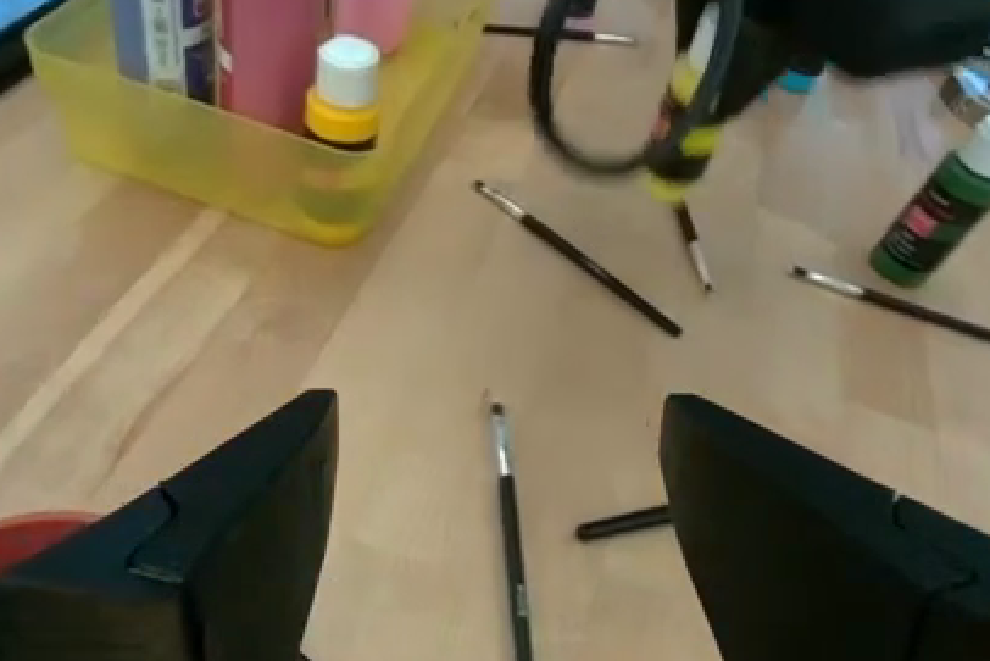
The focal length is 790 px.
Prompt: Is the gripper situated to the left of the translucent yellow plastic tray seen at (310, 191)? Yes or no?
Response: no

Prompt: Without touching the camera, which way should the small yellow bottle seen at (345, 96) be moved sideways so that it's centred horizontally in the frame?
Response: right

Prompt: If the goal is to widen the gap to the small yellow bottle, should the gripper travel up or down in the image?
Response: down

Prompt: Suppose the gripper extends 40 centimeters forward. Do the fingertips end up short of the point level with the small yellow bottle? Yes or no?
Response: no

